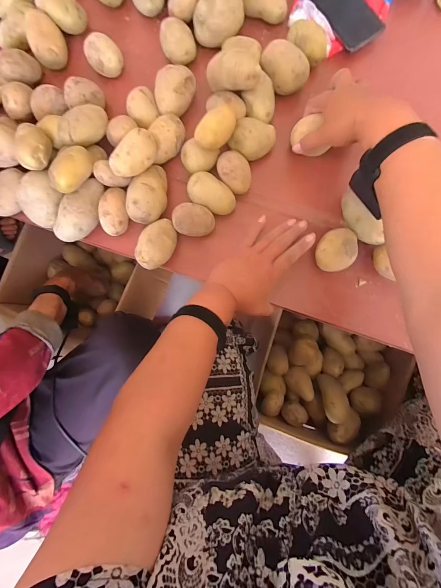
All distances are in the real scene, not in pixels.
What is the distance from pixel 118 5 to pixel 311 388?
0.785 metres

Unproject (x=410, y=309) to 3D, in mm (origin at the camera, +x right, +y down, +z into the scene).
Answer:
(179, 15, 270)

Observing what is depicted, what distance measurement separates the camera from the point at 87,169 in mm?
419

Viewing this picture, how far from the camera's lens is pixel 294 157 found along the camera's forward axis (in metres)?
0.476

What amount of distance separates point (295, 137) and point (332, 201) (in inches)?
4.88

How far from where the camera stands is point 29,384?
0.442 metres

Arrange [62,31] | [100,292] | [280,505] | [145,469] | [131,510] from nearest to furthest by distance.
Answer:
[131,510] < [145,469] < [280,505] < [62,31] < [100,292]

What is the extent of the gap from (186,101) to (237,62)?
103 millimetres

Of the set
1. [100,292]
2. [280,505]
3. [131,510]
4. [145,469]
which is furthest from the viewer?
[100,292]

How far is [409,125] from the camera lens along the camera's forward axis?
289 millimetres

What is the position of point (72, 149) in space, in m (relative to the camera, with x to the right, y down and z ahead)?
(-0.207, -0.202, 0.399)

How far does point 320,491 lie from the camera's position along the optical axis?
260 mm

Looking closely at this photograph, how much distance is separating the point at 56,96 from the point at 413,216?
0.524 metres

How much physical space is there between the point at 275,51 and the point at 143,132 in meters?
0.232

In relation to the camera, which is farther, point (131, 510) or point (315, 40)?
point (315, 40)

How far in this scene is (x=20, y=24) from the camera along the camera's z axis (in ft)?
1.497

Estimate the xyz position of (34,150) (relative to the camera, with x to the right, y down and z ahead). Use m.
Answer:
(-0.257, -0.198, 0.395)

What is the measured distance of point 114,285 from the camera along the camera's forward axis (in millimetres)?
778

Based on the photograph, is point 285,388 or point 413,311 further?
point 285,388

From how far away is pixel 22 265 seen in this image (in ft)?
2.180

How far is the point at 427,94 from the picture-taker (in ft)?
1.645

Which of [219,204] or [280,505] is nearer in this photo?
[280,505]

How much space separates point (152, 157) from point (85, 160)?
0.314 feet
